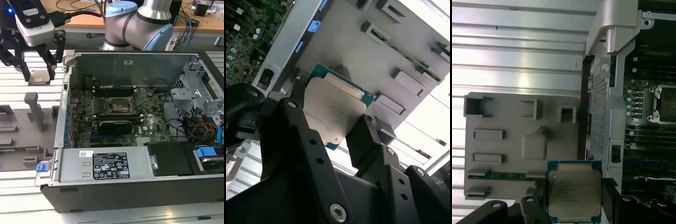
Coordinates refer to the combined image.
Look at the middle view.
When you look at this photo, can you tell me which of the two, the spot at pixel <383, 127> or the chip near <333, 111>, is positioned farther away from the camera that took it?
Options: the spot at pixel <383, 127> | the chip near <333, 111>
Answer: the spot at pixel <383, 127>
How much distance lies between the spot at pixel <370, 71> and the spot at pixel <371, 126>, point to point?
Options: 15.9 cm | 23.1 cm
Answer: 23.1 cm
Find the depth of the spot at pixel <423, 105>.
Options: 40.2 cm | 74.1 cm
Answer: 40.2 cm
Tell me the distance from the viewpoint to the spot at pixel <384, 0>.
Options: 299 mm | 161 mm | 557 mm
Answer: 299 mm
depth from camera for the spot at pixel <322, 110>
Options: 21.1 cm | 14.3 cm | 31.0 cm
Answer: 14.3 cm
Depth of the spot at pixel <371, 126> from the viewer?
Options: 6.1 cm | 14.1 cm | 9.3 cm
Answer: 14.1 cm
